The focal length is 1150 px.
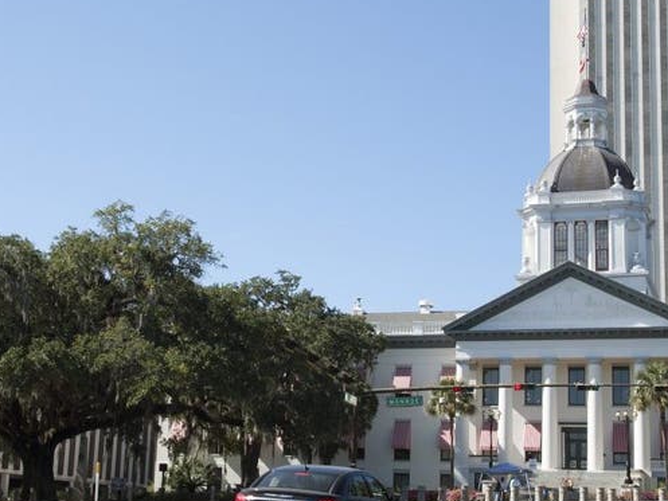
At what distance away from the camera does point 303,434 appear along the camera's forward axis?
6848 cm

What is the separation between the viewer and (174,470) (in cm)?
7750

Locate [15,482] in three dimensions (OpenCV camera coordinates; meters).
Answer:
(-21.36, 15.58, 76.93)

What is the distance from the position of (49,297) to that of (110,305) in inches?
122

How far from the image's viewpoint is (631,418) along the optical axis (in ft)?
236

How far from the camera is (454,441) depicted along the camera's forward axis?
262 feet

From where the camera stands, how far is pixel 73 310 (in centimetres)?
5350

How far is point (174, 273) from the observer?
179 ft

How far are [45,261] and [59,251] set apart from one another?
40.7 inches

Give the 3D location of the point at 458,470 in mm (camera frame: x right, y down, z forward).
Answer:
(8332, 14702, 77017)

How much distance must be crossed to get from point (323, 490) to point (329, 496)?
297 millimetres

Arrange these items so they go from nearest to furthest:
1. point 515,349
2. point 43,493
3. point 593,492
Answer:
1. point 43,493
2. point 593,492
3. point 515,349

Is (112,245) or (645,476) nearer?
(112,245)

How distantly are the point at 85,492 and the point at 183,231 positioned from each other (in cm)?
1537

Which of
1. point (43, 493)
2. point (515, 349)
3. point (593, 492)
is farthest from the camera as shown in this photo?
point (515, 349)

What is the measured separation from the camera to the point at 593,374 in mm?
77384

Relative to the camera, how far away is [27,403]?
48.5 meters

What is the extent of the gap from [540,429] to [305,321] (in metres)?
18.4

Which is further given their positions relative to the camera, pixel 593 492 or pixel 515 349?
pixel 515 349

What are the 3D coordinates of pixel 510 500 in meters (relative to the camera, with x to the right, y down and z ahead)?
(9.39, 13.34, 61.69)

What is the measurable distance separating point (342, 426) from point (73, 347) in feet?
85.2

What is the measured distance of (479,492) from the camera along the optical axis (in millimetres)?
67566
